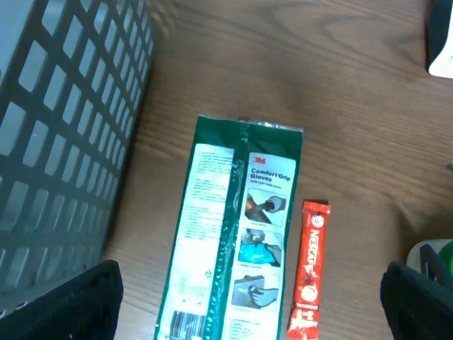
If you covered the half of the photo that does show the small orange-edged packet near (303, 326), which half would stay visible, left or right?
left
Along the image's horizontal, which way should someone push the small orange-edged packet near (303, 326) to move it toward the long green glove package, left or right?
left
